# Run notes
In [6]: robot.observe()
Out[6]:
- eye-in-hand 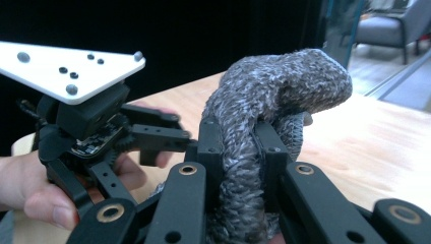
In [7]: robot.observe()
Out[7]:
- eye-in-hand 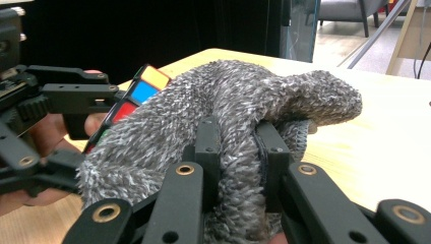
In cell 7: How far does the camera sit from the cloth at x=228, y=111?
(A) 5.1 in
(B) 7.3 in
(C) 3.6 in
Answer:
(C)
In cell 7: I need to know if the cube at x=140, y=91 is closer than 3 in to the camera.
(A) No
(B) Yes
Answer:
(A)
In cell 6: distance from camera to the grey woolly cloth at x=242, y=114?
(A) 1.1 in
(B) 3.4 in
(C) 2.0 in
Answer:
(B)
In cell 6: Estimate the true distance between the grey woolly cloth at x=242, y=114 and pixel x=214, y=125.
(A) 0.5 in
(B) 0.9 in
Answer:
(A)
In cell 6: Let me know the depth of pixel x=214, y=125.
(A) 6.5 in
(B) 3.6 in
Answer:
(B)
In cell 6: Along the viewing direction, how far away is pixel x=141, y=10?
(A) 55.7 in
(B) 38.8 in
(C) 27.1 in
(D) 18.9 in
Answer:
(B)
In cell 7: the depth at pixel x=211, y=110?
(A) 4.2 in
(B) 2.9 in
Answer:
(A)
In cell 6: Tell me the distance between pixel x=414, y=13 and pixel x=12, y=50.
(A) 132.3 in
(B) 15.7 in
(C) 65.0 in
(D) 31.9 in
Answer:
(A)
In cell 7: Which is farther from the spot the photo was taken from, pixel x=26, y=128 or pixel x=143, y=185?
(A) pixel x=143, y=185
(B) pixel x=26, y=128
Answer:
(B)
